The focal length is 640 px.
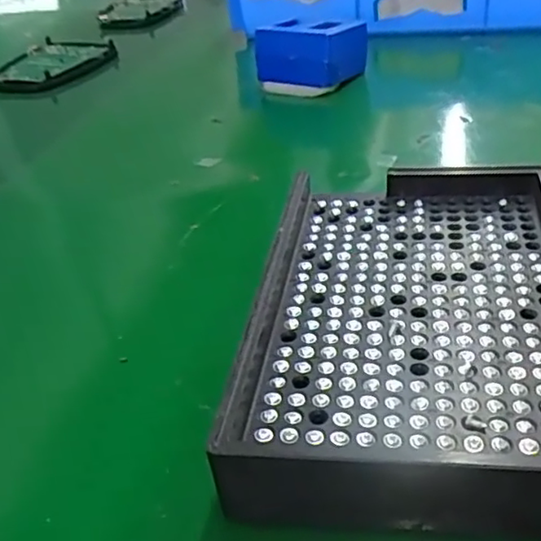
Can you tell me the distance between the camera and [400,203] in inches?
9.14

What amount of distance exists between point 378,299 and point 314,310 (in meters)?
0.019

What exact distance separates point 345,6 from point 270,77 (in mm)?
115

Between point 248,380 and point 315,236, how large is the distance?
0.082 meters

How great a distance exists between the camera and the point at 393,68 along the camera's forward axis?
487 mm

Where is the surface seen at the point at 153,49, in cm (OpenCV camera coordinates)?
(-10.2, -19.4, 59.5)

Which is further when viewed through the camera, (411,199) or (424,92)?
(424,92)

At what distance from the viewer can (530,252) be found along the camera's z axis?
19.7cm

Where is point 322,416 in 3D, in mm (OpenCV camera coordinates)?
(12, 35, 149)

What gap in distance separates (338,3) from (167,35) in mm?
186

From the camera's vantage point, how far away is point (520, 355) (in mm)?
158

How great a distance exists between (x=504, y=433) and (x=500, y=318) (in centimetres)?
4.3

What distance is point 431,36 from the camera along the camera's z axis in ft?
1.545

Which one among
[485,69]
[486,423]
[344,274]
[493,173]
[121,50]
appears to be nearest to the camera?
[486,423]

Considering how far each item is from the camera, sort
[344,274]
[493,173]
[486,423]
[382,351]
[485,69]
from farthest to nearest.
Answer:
[485,69] → [493,173] → [344,274] → [382,351] → [486,423]

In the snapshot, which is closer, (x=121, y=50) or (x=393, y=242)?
(x=393, y=242)

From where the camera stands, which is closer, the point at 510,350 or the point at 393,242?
the point at 510,350

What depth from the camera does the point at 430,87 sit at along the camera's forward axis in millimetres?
490

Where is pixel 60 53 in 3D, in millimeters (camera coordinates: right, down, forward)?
(-155, -160, 506)

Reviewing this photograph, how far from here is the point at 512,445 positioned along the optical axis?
0.442 ft

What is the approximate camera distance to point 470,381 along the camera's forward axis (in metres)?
0.153

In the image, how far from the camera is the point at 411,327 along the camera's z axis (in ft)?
0.568

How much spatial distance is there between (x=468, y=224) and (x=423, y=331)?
0.060 meters
